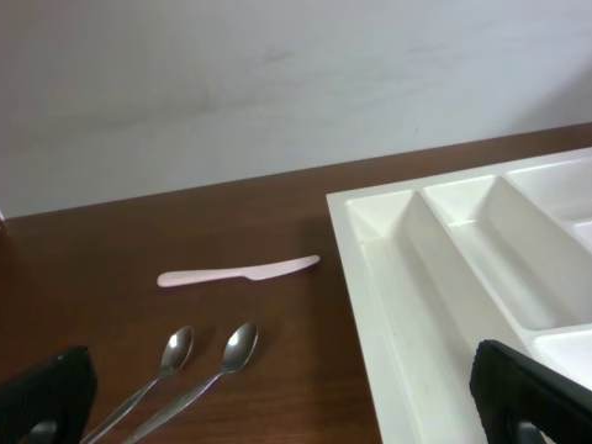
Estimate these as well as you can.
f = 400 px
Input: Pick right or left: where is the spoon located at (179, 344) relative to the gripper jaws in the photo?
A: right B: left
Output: B
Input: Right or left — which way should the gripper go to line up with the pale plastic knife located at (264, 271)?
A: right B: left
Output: B
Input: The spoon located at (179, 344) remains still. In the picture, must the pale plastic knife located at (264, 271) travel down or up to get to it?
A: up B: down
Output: B
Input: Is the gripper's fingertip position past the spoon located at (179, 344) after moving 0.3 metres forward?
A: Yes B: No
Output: A
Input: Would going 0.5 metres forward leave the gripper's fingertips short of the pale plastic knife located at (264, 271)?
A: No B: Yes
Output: A
